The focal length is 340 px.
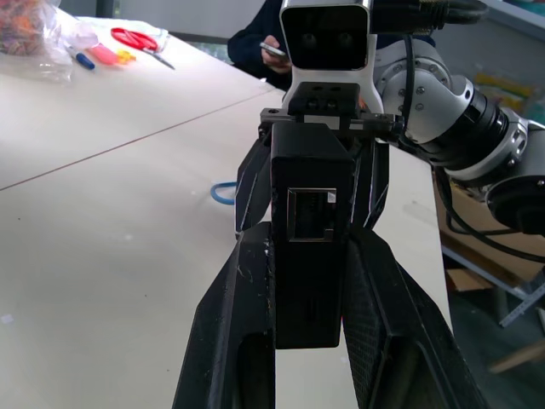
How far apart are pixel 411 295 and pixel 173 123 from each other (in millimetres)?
401

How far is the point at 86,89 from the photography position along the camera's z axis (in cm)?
39.9

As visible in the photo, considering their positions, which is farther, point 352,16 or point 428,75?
point 428,75

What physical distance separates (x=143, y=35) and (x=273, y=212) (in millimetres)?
683

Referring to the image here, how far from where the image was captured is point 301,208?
0.084 m

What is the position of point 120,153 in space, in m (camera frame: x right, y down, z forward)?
(-0.149, -0.053, 0.325)

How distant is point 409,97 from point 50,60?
0.416 m

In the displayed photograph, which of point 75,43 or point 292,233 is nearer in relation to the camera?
point 292,233

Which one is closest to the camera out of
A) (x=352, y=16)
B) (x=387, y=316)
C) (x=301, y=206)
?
(x=387, y=316)

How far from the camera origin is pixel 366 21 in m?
0.136

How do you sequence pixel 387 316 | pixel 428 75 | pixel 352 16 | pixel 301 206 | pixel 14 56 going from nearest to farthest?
pixel 387 316 → pixel 301 206 → pixel 352 16 → pixel 428 75 → pixel 14 56

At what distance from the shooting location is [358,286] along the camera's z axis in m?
0.075

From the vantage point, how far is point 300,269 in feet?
0.287

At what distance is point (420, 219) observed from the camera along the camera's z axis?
1.480ft

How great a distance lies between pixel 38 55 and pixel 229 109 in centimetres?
25.0

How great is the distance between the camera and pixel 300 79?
17.2cm

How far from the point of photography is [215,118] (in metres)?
0.476

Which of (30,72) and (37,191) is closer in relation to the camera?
(37,191)

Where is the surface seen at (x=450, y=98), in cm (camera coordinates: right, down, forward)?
(11.7, -7.3, 21.9)

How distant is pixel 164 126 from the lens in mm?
402

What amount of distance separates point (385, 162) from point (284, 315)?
111mm

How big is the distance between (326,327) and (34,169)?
0.919ft

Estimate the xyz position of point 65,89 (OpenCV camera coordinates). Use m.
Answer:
(-0.237, -0.136, 0.377)
